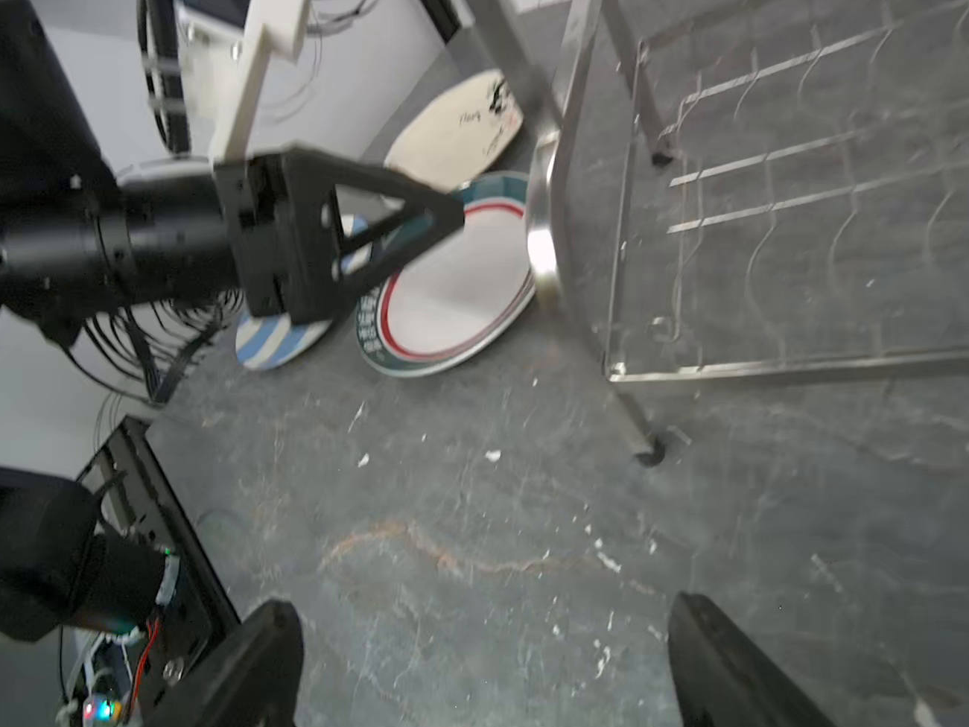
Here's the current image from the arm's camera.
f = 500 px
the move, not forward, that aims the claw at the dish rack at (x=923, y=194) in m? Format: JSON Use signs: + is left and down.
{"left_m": -0.243, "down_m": -0.030}
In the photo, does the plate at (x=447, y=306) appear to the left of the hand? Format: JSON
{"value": true}
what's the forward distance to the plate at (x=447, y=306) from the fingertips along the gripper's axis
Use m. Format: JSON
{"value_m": 0.329}
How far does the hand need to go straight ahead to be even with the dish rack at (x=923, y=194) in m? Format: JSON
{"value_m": 0.210}
